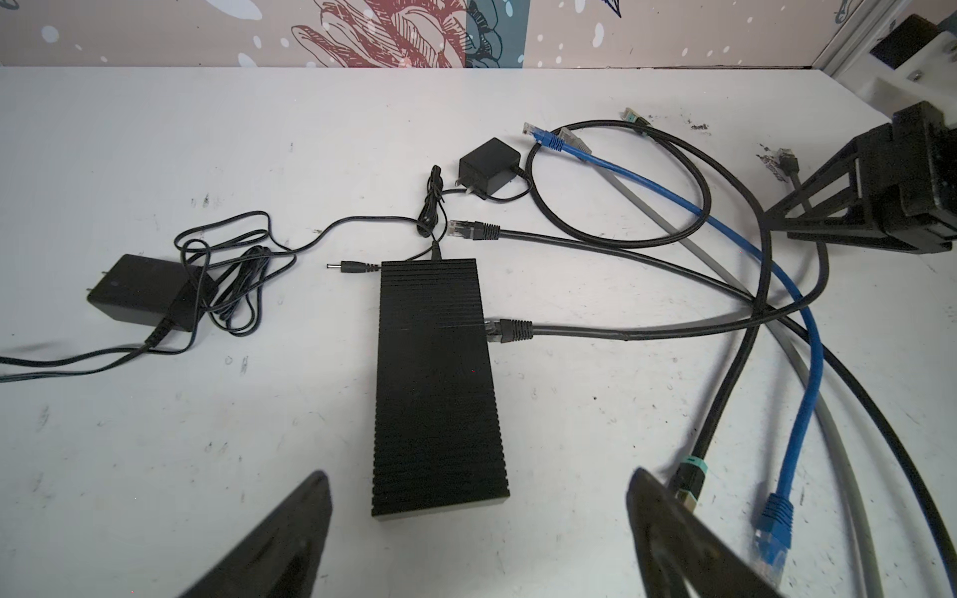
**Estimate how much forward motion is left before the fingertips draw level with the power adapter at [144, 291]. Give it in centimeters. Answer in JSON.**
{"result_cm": 12.2}

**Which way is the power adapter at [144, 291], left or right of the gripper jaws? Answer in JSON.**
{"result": "left"}

